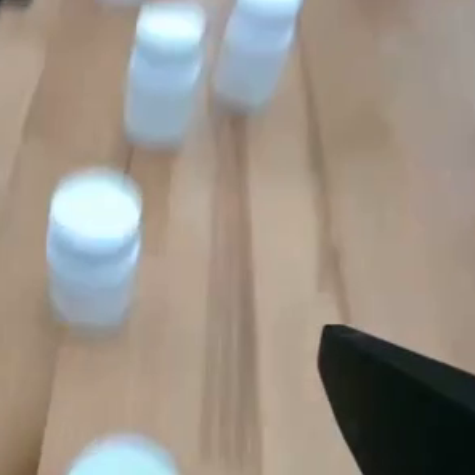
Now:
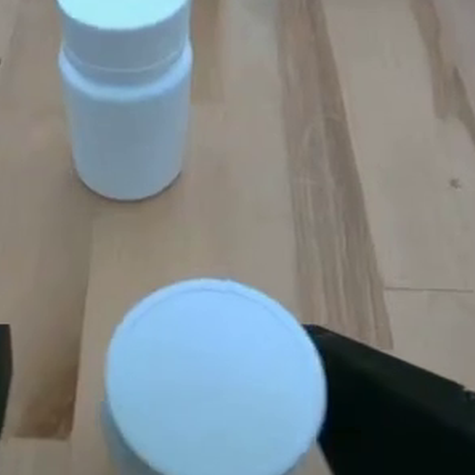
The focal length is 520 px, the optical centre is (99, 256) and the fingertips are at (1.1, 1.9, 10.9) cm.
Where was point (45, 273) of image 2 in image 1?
[20, 387]
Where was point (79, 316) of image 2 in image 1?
[42, 426]
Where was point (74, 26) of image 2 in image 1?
[61, 229]
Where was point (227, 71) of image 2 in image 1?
[173, 227]
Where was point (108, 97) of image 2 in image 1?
[78, 280]
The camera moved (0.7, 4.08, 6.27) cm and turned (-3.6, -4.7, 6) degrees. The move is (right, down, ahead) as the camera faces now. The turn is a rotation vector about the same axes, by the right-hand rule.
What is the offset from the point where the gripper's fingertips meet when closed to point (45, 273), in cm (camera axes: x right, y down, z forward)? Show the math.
Same point in image 1: (20, 387)
Lens distortion: small
Without the rotation = (20, 387) rotated by (3.6, 4.7, -6) degrees = (76, 357)
Shift in y = 357 - 273 = 84 px
Pixels from centre = 357 - 256 = 101 px
Depth = (focal length × move down - pixels from centre × move ahead) / shift = (520 × 4.08 - 101 × 6.27) / 84 = (2121.6 - 633.27) / 84 = 1488.33 / 84 = 17.7 cm
Right of the camera = (x - centre x) × depth / focal length = (45 - 99) × 17.7 / 520 = -1.8 cm
Down from the camera = (y - centre y) × depth / focal length = (273 - 256) × 17.7 / 520 = 0.6 cm
Offset = (right, down, depth) - fingertips = (-1.8, 0.6, 17.7) - (1.1, 1.9, 10.9) = (-2.9, -1.3, 6.8) cm
If I closed now, would that point be between the fingertips? no
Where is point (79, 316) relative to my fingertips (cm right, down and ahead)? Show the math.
Same point in image 1: (42, 426)
Lens distortion: small
Without the rotation = (42, 426) rotated by (3.6, 4.7, -6) degrees = (101, 393)
Shift in y = 393 - 316 = 77 px
Pixels from centre = 393 - 256 = 137 px
Depth = (focal length × move down - pixels from centre × move ahead) / shift = (520 × 4.08 - 137 × 6.27) / 77 = (2121.6 - 858.99) / 77 = 1262.61 / 77 = 16.4 cm
Right of the camera = (x - centre x) × depth / focal length = (79 - 99) × 16.4 / 520 = -0.6 cm
Down from the camera = (y - centre y) × depth / focal length = (316 - 256) × 16.4 / 520 = 1.9 cm
Offset = (right, down, depth) - fingertips = (-0.6, 1.9, 16.4) - (1.1, 1.9, 10.9) = (-1.7, 0.0, 5.5) cm
If I closed now, would that point be between the fingertips? no
